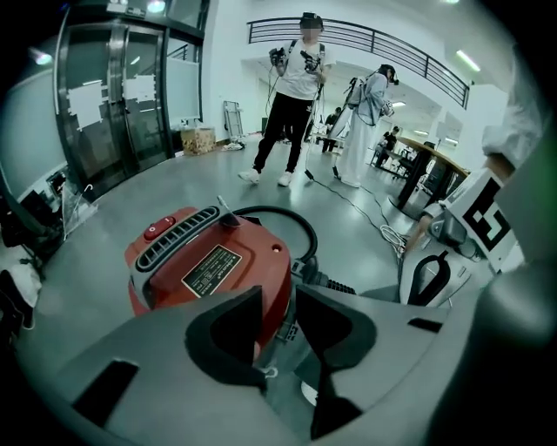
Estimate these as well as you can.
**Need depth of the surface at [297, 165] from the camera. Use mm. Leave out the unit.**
1923

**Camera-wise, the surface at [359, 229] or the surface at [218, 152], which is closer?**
surface at [359, 229]

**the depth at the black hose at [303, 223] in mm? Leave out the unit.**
833

